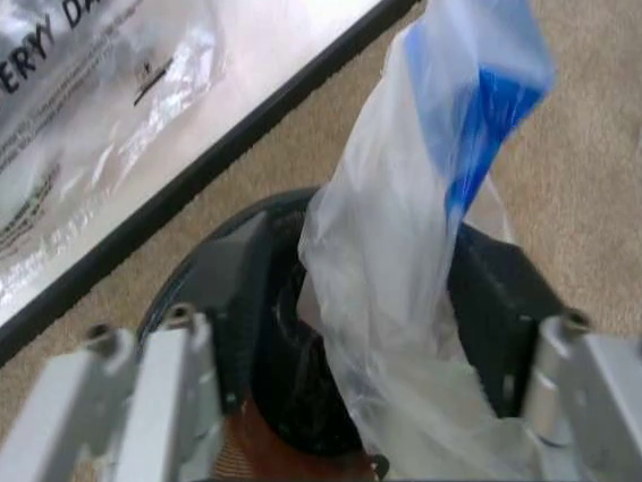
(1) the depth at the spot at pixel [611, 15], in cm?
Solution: Roughly 60.3 cm from the viewpoint.
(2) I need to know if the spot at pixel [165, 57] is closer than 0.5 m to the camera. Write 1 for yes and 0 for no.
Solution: 1
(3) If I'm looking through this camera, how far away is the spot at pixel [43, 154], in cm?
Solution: Somewhere near 28.0 cm.
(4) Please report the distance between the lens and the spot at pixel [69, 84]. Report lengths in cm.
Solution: I'd say 27.8 cm.
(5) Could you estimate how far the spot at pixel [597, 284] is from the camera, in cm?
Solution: Looks like 50.1 cm.
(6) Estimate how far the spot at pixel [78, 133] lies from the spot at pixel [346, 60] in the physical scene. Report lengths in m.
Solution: I get 0.409 m.
